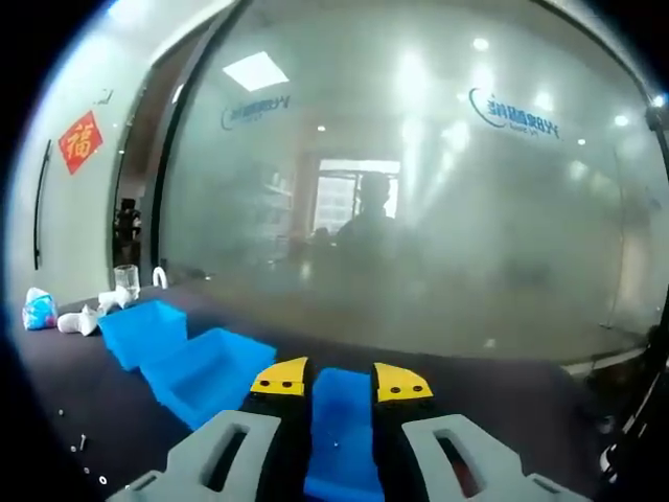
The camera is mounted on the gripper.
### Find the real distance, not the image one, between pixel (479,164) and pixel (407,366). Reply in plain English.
From pixel (479,164) to pixel (407,366) it is 0.396 m.

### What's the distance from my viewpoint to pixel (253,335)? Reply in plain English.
The z-distance from the camera to pixel (253,335) is 0.396 m.

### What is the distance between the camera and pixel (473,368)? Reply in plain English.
Seen from the camera, pixel (473,368) lies at a depth of 0.323 m.

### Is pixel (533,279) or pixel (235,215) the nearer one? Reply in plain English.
Of pixel (533,279) and pixel (235,215), the one in front from the camera's view is pixel (533,279).

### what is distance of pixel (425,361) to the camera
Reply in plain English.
Pixel (425,361) lies at roughly 0.361 m from the camera.

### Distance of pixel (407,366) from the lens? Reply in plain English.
The camera is separated from pixel (407,366) by 0.343 m.

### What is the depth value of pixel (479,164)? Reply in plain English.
Pixel (479,164) appears at a camera distance of 0.342 m.

